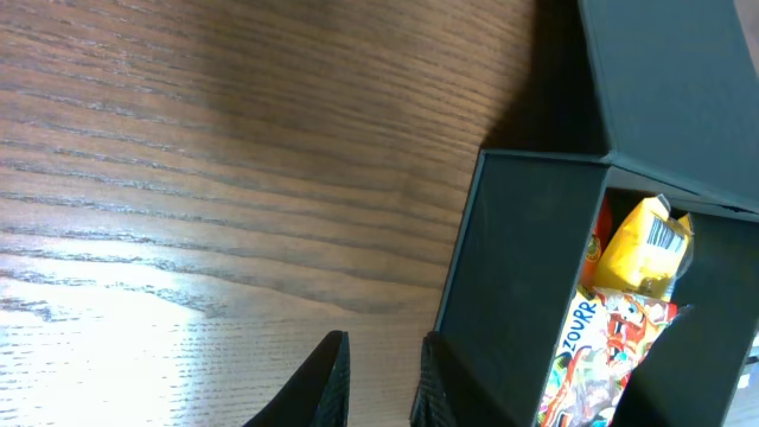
How far does the arm still need to advance before the fingertips are even with the yellow packet at (642, 259)?
A. 67 mm B. 34 mm C. 253 mm D. 130 mm

D.

For alignment with the yellow packet at (642, 259), would you move the gripper left or right?
A. left B. right

B.

